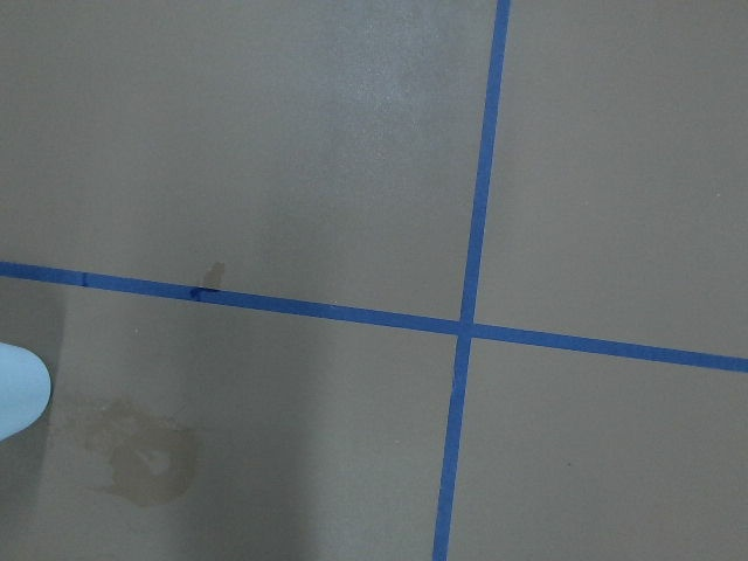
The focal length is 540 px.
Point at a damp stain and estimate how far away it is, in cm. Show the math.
Position in the image: (149, 450)
Edge pixels: (71, 427), (192, 479)
Size in the image = sqrt((192 - 71)^2 + (479 - 427)^2) = 132 px
Physical size: about 8.8 cm
Depth = focal length * physical size / size in the image = 540 * 8.8 / 132 = 36.0 cm
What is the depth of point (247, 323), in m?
0.373
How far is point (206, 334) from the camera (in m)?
0.372
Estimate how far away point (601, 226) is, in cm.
39.0
